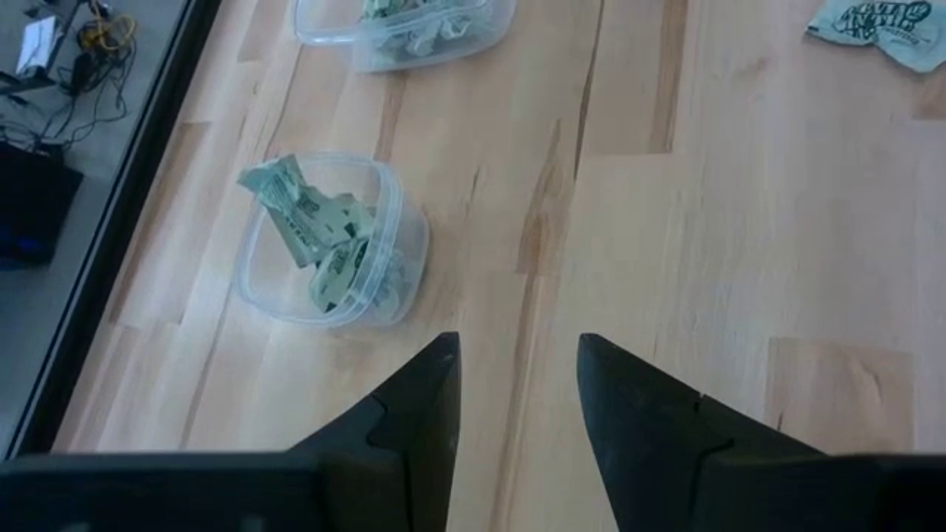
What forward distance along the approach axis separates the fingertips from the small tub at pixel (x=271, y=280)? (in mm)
189
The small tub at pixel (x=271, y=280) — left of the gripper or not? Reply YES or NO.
YES.
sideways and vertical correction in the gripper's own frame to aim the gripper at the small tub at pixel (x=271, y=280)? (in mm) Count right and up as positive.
(-143, -55)
